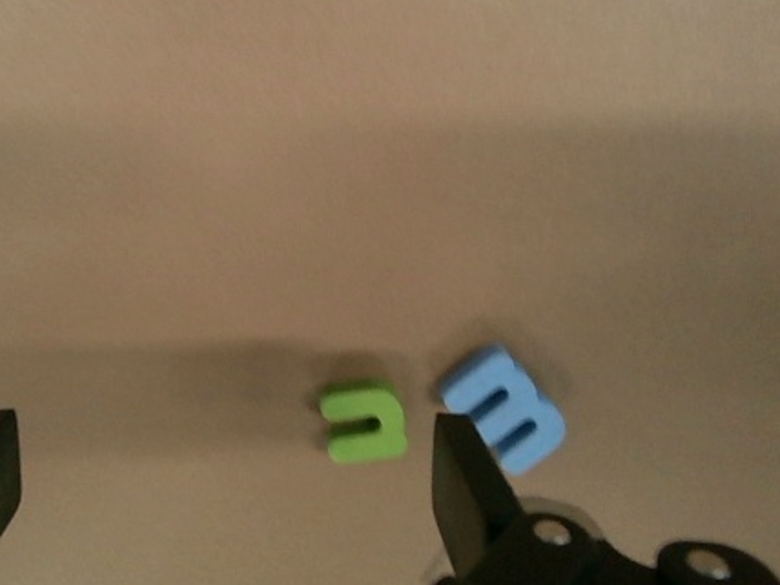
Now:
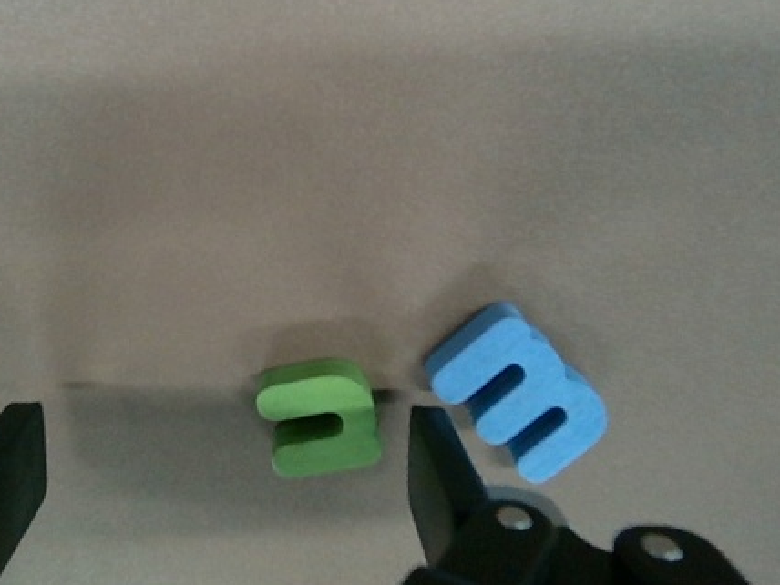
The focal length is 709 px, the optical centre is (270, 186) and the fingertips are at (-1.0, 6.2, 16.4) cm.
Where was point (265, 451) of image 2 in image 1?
[321, 441]
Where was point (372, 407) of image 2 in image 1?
[402, 414]
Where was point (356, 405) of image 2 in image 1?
[391, 412]
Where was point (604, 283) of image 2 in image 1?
[566, 334]
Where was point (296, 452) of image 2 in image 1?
[345, 444]
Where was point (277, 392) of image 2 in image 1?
[336, 400]
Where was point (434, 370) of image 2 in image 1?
[445, 389]
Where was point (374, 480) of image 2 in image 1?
[398, 469]
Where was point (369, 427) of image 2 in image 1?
[399, 428]
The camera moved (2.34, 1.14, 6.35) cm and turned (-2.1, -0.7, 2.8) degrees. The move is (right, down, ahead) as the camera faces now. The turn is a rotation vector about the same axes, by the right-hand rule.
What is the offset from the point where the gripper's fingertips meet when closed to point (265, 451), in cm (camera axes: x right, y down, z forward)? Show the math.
Match in image 1: (321, 441)
Lens distortion: small
Corrected for the turn = (321, 441) rotated by (2.1, 0.7, -2.8) degrees = (341, 409)
Parallax in x = 341 - 265 = 76 px
Pixels from centre = 341 - 270 = 71 px
Depth = (focal length * move right - pixels from centre * move ahead) / parallax = (709 * 2.34 - 71 * 6.35) / 76 = (1659.06 - 450.85) / 76 = 1208.21 / 76 = 15.9 cm
Right of the camera = (x - centre x) * depth / focal length = (265 - 270) * 15.9 / 709 = -0.1 cm
Down from the camera = (y - centre y) * depth / focal length = (451 - 186) * 15.9 / 709 = 5.9 cm
Offset = (right, down, depth) - fingertips = (-0.1, 5.9, 15.9) - (-1.0, 6.2, 16.4) = (0.9, -0.3, -0.5) cm
Would the fingertips close on that exact spot? yes
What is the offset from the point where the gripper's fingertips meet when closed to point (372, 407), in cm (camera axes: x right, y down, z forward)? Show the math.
Match in image 1: (402, 414)
Lens distortion: small
Corrected for the turn = (402, 414) rotated by (2.1, 0.7, -2.8) degrees = (420, 379)
Parallax in x = 420 - 372 = 48 px
Pixels from centre = 420 - 270 = 150 px
Depth = (focal length * move right - pixels from centre * move ahead) / parallax = (709 * 2.34 - 150 * 6.35) / 48 = (1659.06 - 952.5) / 48 = 706.56 / 48 = 14.7 cm
Right of the camera = (x - centre x) * depth / focal length = (372 - 270) * 14.7 / 709 = 2.1 cm
Down from the camera = (y - centre y) * depth / focal length = (407 - 186) * 14.7 / 709 = 4.6 cm
Offset = (right, down, depth) - fingertips = (2.1, 4.6, 14.7) - (-1.0, 6.2, 16.4) = (3.1, -1.6, -1.7) cm
Would the fingertips close on that exact spot? maybe
